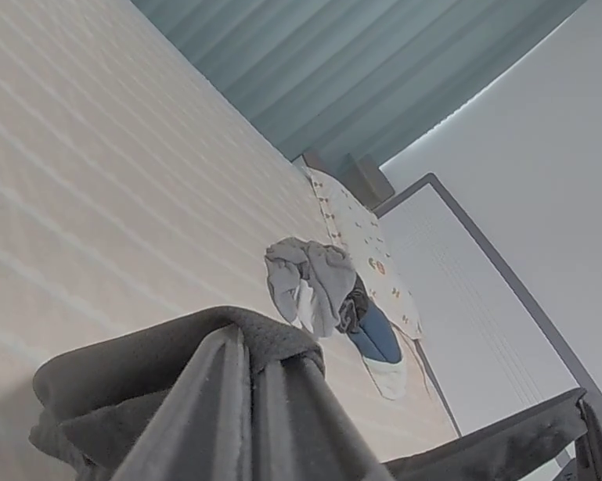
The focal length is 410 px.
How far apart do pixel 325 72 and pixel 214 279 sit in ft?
4.58

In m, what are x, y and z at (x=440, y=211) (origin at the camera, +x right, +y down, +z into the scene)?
(0.610, -0.110, 1.762)

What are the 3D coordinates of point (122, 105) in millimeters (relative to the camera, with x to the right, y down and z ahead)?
(-345, -251, 701)

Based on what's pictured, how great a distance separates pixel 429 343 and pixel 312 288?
80.4 cm

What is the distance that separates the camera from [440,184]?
6.027 feet

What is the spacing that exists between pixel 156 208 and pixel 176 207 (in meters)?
0.06

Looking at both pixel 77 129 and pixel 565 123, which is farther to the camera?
pixel 565 123

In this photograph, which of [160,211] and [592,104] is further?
[592,104]

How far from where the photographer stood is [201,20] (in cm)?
147.6

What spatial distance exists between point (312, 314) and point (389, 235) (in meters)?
1.09

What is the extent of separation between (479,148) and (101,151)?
1739 mm

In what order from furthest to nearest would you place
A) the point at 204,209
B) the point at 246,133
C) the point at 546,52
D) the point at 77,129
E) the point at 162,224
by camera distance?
the point at 546,52 > the point at 246,133 > the point at 204,209 > the point at 162,224 > the point at 77,129

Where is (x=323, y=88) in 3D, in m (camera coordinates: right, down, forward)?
(0.118, -0.706, 1.819)

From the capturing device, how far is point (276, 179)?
4.390 ft

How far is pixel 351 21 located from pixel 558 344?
148.8 centimetres

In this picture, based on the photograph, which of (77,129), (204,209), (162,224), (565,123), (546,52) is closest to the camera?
(77,129)

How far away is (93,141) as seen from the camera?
1.844 feet

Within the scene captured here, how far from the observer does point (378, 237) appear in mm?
1761

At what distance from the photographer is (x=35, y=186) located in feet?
1.36

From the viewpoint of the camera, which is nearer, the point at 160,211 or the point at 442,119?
the point at 160,211

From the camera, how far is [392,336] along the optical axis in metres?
1.04

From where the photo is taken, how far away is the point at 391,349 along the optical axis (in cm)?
102.4

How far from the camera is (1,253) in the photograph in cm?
33.7
